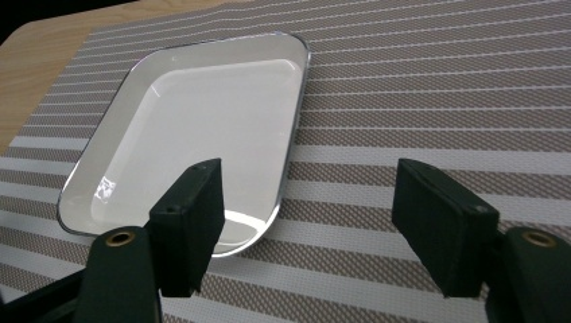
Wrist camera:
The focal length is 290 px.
Question: What's the depth to point (228, 246) (millimetres)?
Answer: 153 millimeters

Question: Which one's nearer, point (528, 185) or point (527, 236)?
Answer: point (527, 236)

Question: So how far away from us is the tray at pixel (195, 121) in this picture (millimetres)?
Answer: 207 millimeters

Question: If you measured straight from point (101, 26) to the tray at pixel (195, 121) with a ruler, what would you get (millimetres)?
Answer: 234 millimeters

Question: how much further back is point (101, 26) compared to point (505, 37)
In millimetres, please.
Answer: 171 millimeters

Question: Now find how far point (527, 236) is from point (228, 246). In millimetres, please.
Answer: 126 millimeters

